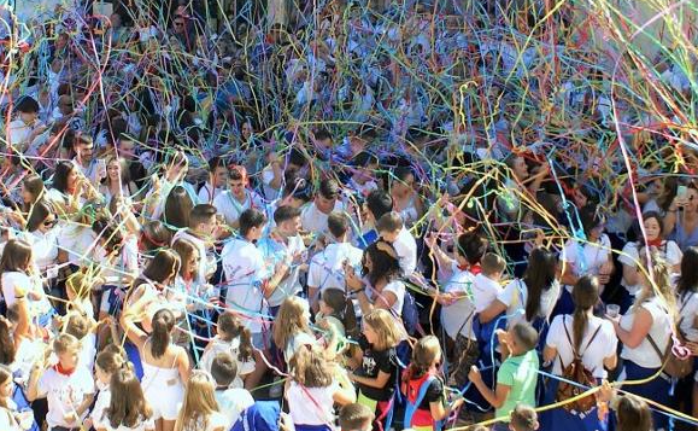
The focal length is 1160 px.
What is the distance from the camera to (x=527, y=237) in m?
8.19

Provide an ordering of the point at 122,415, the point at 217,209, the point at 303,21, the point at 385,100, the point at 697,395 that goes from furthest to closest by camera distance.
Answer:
the point at 303,21, the point at 385,100, the point at 217,209, the point at 697,395, the point at 122,415

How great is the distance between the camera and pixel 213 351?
6315 millimetres

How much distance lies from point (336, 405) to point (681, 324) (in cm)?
217

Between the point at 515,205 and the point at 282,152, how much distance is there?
2640 millimetres

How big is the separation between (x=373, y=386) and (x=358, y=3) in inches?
315

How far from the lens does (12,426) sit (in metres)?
6.11

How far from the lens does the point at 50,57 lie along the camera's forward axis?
41.9 feet

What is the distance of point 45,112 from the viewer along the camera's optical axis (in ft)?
35.7

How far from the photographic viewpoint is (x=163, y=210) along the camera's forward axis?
27.8 ft

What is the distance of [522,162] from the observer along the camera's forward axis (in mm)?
8479

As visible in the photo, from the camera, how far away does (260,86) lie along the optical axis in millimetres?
11593

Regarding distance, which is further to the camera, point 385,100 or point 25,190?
point 385,100

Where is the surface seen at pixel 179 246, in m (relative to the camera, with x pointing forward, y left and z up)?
(7.16, 1.05, -0.19)

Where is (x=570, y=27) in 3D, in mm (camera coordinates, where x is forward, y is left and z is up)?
(10907, -2076, 1764)

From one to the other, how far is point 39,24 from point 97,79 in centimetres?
119

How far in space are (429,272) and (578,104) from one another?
102 inches

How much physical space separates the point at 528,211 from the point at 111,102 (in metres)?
4.98

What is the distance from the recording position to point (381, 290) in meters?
6.96

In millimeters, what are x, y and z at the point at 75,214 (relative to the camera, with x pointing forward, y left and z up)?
(8115, 1921, 9)

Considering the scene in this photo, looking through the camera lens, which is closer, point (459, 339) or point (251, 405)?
point (251, 405)

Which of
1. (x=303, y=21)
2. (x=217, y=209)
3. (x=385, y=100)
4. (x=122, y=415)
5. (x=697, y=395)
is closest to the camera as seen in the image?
(x=122, y=415)

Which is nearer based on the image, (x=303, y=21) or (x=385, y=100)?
(x=385, y=100)
